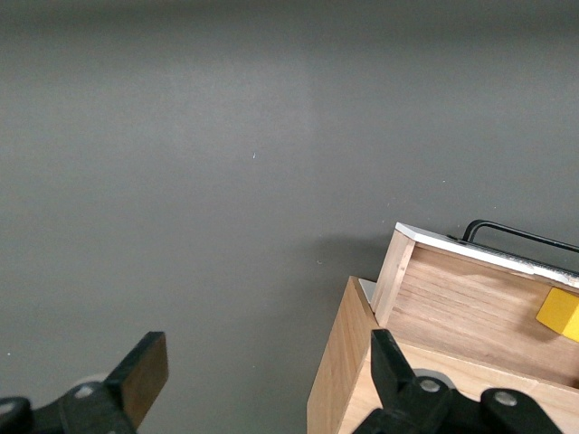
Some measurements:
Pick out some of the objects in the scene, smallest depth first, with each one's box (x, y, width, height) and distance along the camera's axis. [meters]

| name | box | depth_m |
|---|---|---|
| yellow block | [536, 288, 43, 54] | 0.435 |
| wooden drawer box | [308, 223, 271, 211] | 0.468 |

